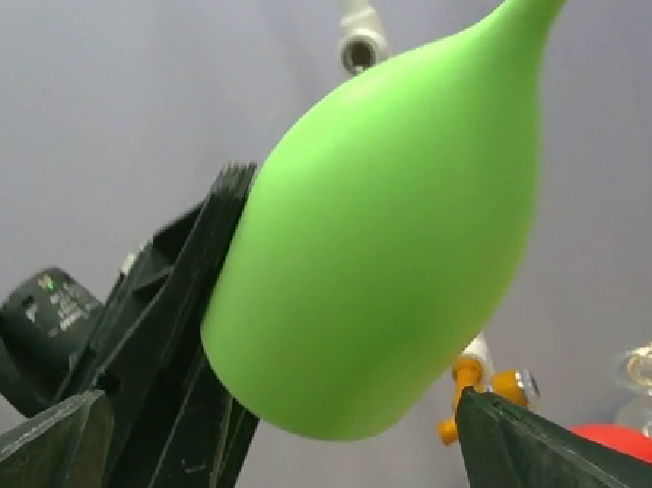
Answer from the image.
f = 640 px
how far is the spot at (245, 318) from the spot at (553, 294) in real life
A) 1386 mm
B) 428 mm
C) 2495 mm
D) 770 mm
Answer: D)
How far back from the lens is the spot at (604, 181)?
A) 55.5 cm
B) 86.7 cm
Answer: B)
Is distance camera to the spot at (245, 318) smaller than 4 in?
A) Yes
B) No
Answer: B)
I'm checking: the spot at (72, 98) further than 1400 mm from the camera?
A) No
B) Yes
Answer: A)
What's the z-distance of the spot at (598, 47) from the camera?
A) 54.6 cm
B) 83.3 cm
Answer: B)
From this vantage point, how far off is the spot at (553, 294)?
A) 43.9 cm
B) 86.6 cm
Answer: B)
